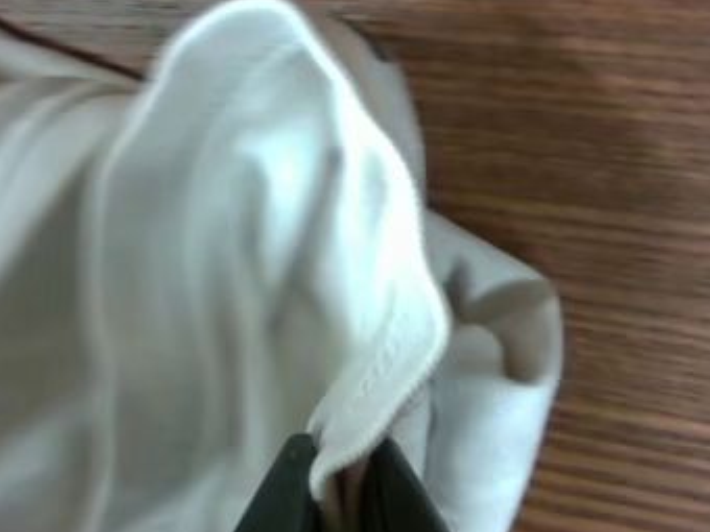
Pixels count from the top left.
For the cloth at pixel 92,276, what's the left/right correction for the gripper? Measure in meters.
0.049 m to the left.

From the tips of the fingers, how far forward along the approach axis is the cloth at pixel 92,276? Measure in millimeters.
38 mm.

